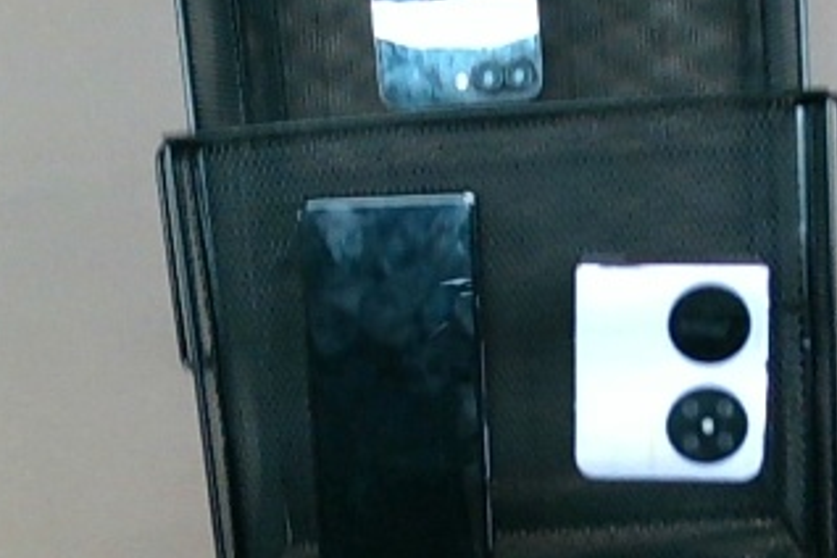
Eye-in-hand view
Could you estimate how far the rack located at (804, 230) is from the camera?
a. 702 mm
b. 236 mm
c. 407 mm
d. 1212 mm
c
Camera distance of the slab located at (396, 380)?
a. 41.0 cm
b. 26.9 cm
a
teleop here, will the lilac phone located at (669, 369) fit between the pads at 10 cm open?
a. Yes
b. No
a
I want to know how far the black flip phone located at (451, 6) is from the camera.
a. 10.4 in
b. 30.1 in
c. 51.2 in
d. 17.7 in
d
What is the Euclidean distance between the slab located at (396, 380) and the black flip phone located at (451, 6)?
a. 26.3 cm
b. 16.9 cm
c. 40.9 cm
b
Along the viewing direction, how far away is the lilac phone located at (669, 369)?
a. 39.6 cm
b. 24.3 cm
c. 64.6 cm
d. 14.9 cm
a
